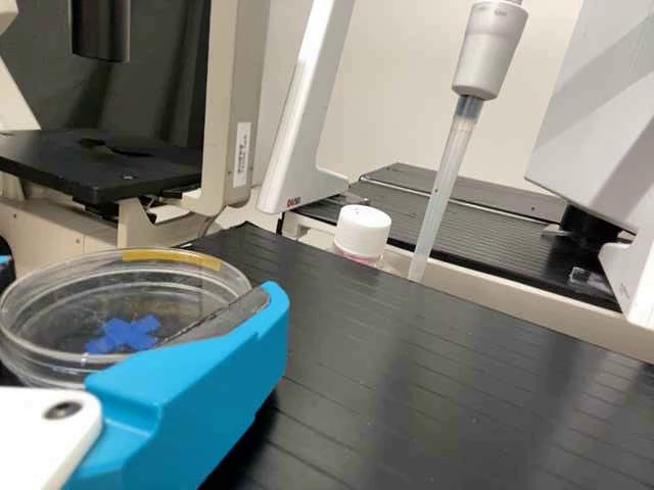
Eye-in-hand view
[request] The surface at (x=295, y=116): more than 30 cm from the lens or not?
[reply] Yep.
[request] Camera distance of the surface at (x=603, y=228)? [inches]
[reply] Around 18.0 in.
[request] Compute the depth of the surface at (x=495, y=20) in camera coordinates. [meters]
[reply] Around 0.289 m.
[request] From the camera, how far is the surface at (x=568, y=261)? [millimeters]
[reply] Around 417 mm.
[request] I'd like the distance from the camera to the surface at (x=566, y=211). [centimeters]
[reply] Around 49.8 cm.
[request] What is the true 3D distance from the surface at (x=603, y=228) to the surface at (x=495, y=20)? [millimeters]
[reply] Around 268 mm.
